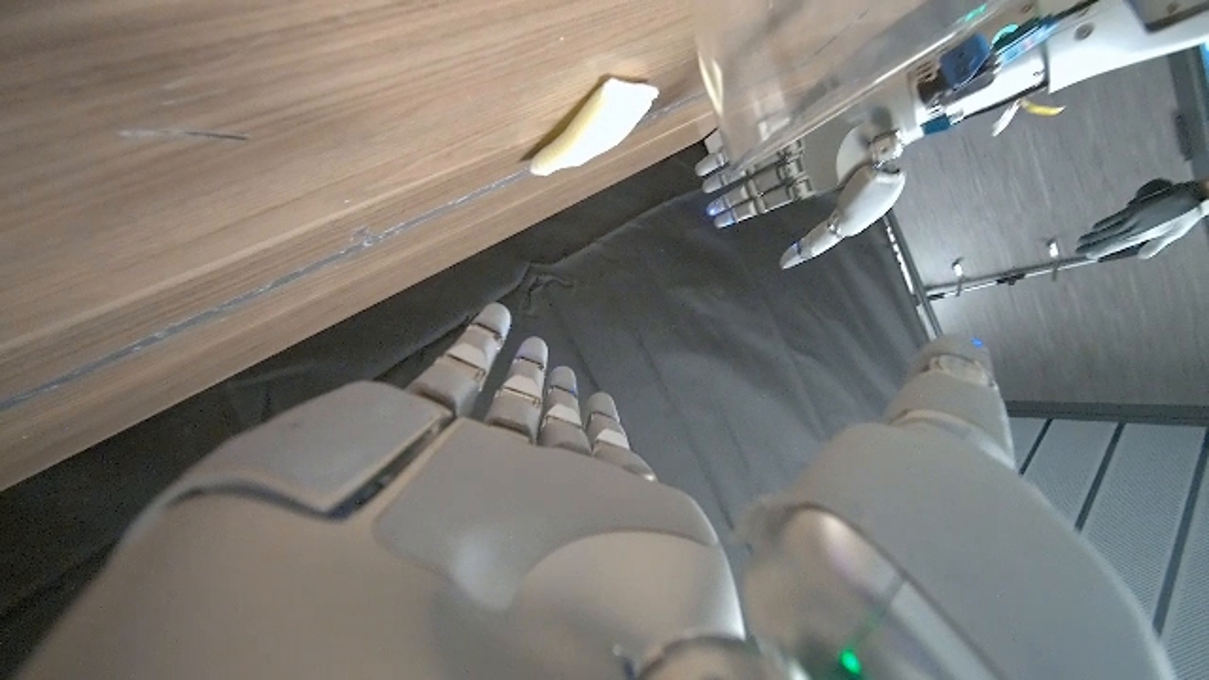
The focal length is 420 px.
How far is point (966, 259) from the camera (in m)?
1.652
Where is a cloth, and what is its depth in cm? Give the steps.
Pixel: (595, 121)
Opposite edges: (549, 175), (640, 79)
Size in the image = √((640 − 549)² + (175 − 79)²) = 132 px
Actual size ≈ 10.4 cm
Depth = focal length × actual size ÷ size in the image = 420 × 10.4 ÷ 132 = 33.1 cm
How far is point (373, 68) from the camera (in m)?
0.171
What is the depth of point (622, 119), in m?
0.342
